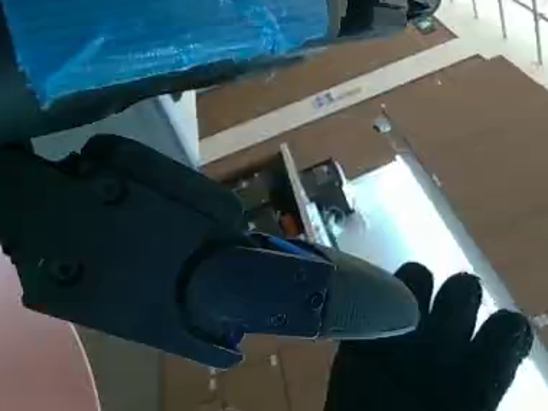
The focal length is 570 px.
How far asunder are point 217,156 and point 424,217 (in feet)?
5.095

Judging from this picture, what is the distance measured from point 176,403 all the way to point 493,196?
1.630m

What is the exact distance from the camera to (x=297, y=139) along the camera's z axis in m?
3.631

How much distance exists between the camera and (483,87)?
3.166 metres

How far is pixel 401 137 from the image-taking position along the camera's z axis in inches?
123.33

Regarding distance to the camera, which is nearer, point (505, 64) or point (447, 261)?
point (447, 261)

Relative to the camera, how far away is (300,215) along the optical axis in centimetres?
303.9

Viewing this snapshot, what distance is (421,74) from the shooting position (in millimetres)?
3613

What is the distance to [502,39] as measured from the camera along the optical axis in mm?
3627

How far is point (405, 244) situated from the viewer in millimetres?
2747

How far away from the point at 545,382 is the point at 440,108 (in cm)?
171.8

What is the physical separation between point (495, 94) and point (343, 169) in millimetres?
967

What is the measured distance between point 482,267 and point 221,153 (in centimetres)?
205.6

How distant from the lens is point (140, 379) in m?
2.368

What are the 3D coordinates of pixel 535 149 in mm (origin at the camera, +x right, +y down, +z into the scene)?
(1285, -274, 2637)

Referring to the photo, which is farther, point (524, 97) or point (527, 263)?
point (524, 97)

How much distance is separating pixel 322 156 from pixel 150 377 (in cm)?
158.3

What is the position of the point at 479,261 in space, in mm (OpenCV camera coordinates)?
(854, 235, 2288)

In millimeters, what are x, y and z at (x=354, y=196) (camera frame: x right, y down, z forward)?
(447, -49, 3116)

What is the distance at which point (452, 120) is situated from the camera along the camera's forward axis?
9.996 ft
